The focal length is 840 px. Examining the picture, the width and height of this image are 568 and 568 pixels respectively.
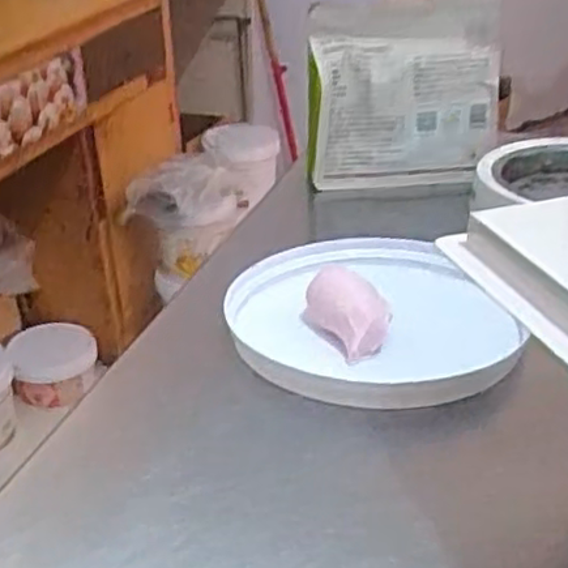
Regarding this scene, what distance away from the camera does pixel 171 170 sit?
1816 millimetres

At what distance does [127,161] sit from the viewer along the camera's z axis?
6.337 feet

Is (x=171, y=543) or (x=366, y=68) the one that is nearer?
(x=171, y=543)

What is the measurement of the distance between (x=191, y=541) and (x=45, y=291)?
1.531 metres

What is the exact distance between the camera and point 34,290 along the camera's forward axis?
1.860m

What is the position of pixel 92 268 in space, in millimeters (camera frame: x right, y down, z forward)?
(-428, -36, 1851)

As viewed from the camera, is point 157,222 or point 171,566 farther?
point 157,222

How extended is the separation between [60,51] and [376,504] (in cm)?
126.4

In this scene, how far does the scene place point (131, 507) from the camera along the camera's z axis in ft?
1.461

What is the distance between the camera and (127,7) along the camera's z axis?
6.083 ft

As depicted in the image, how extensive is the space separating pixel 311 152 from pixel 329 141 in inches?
1.09

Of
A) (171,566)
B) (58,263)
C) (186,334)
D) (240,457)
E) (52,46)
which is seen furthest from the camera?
(58,263)

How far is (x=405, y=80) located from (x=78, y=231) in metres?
1.121

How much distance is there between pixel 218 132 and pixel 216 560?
176.4 cm

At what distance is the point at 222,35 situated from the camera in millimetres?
2387

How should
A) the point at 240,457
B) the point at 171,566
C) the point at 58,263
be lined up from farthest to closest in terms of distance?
the point at 58,263 > the point at 240,457 > the point at 171,566

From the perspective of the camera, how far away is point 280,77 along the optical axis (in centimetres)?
241.2

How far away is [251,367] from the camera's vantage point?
1.788 feet

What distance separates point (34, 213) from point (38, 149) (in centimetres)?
24.3

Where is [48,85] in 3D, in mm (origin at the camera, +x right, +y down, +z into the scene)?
(-404, -340, 1447)

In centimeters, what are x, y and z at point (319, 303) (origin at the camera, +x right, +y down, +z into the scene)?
(2.4, 1.4, 58.0)

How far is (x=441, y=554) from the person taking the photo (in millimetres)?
408

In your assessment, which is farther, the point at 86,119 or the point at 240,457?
the point at 86,119
